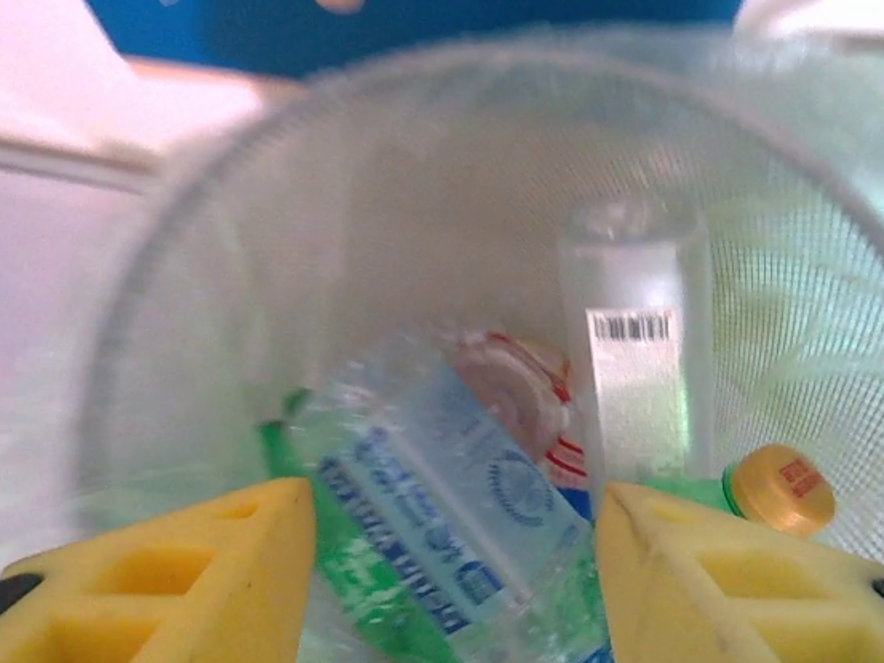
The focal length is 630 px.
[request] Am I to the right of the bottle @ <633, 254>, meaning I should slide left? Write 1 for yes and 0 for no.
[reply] 0
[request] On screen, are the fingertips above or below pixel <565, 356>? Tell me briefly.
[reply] The fingertips appear below pixel <565, 356> in the frame.
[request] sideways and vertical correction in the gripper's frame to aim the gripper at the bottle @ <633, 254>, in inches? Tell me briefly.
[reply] Move the gripper 2.7 in right and 1.1 in down.
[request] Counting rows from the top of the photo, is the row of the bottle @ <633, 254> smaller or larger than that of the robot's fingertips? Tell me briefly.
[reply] The row number is smaller for the bottle @ <633, 254>.
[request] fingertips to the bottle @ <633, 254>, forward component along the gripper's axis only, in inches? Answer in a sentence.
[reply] To be level with the bottle @ <633, 254>, the gripper must still advance 6.2 in.
